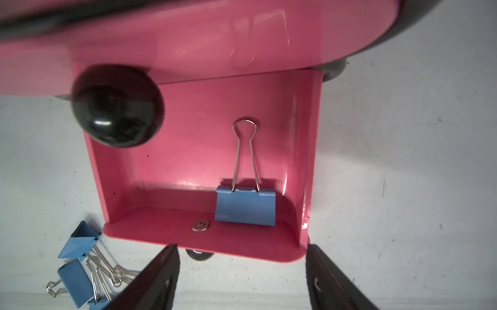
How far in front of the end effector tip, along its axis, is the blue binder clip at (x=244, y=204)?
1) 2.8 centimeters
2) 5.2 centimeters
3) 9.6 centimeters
2
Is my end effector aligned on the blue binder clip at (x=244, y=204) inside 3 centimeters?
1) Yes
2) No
1
